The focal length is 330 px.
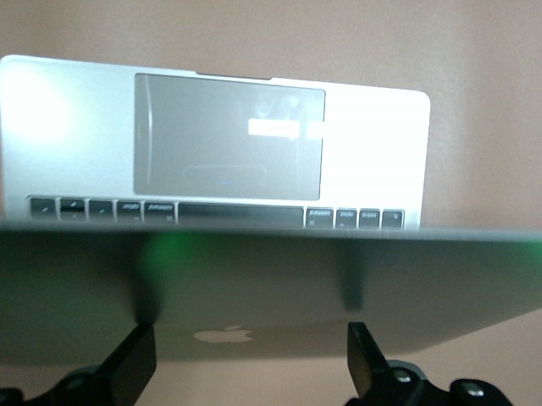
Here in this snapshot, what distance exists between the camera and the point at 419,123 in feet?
0.83

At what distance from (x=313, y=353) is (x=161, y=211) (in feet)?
0.53

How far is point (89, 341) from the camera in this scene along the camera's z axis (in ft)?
0.60

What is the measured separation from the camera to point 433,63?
256 mm

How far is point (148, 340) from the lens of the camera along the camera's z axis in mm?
144

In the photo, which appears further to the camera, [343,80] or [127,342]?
[343,80]

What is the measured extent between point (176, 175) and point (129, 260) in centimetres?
14.1

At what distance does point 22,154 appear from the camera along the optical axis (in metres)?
0.22

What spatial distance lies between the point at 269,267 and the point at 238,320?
0.07 m

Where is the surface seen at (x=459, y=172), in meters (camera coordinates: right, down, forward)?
(0.152, -0.028, 0.267)

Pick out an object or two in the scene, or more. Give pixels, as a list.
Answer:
- apple logo (224, 336)

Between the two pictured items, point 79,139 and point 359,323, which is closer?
point 359,323

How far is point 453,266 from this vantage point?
11.9 centimetres

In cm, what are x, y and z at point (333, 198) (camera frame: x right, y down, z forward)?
(4.5, -0.6, 25.0)

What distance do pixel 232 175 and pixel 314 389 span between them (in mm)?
186

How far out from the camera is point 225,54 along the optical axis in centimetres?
23.5

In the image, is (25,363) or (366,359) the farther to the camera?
(25,363)

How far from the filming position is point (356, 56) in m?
0.25
